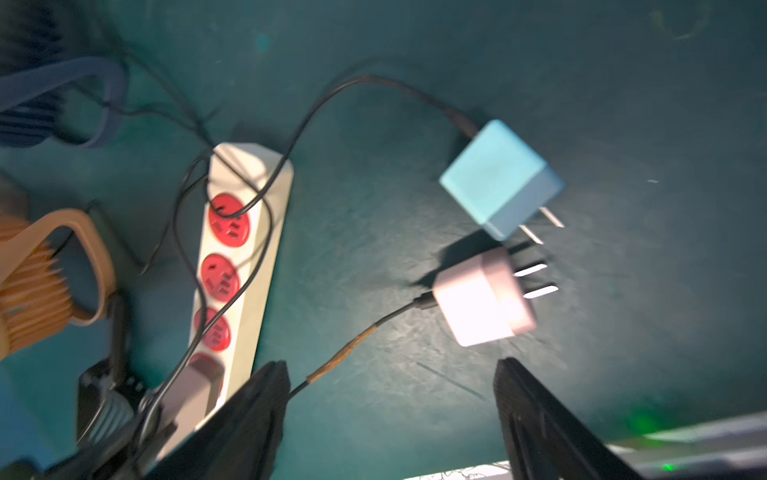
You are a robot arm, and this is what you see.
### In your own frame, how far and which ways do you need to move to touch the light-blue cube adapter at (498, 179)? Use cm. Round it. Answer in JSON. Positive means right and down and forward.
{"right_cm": 5, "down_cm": -5, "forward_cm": 7}

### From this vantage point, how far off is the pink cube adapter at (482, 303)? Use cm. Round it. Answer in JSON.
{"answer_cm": 15}

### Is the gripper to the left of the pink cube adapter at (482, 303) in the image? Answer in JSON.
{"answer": true}

